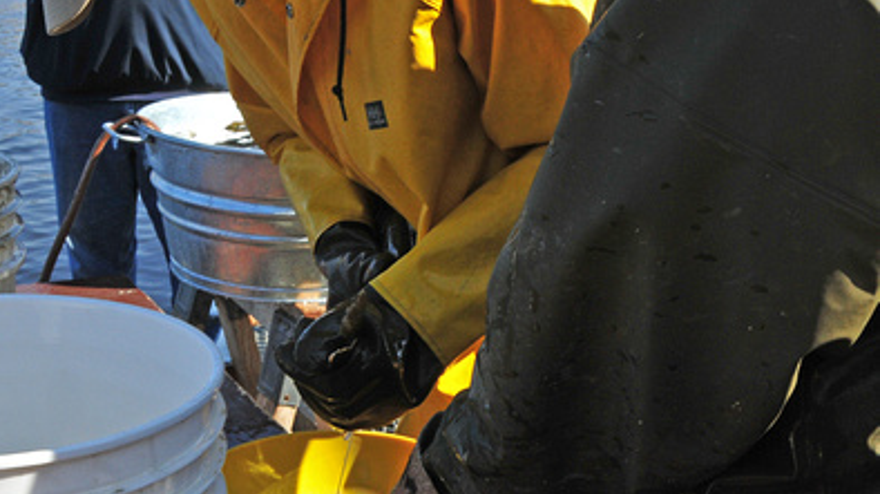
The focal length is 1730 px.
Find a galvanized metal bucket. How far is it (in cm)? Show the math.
Position in the image: (226, 206)
Edges: (164, 101), (280, 302)
Apparent size = sqrt((280 - 164)**2 + (302 - 101)**2) = 232 px
True size ~ 31.4 cm
Depth = focal length * true size / apparent size = 1730 * 31.4 / 232 = 234.1 cm
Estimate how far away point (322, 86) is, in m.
1.681
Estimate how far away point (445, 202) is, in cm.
165.4
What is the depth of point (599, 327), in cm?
115.4
